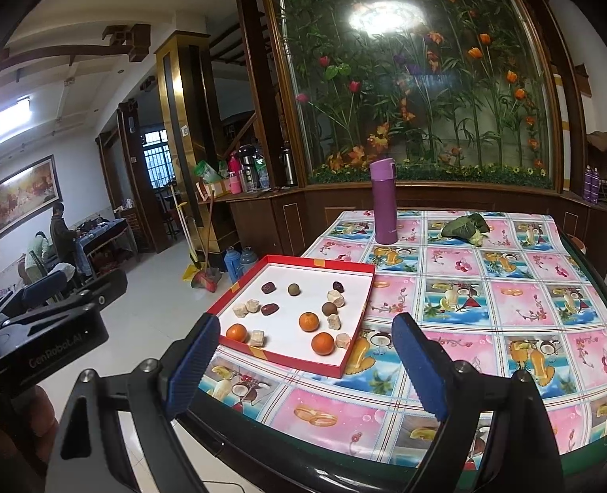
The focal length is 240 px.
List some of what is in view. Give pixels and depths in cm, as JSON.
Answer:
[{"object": "bench", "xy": [486, 307], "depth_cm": 32.1}, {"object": "white floor", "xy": [144, 314], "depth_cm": 181.6}, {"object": "tall purple cylindrical flask", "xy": [384, 201], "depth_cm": 56.7}]

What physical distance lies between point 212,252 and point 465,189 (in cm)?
217.3

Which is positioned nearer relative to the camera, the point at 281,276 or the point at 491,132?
the point at 281,276

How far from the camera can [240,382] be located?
0.290 m

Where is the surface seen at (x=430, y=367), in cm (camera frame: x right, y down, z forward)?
(4.5, 4.3, 7.0)

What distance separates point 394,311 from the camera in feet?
1.251

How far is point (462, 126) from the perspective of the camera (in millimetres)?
1074

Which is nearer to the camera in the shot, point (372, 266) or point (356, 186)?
point (372, 266)

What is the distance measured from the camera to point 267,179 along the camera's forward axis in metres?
1.789

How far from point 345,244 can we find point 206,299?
5.365ft

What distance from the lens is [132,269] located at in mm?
2869

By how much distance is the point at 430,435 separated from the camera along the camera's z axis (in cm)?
17.3

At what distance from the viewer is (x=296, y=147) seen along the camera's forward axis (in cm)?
155.7

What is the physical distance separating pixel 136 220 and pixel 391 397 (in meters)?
4.130

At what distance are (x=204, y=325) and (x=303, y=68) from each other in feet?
5.771

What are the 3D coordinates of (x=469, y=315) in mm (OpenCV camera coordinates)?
(273, 112, 320)

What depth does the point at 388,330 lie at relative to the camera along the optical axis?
343 millimetres
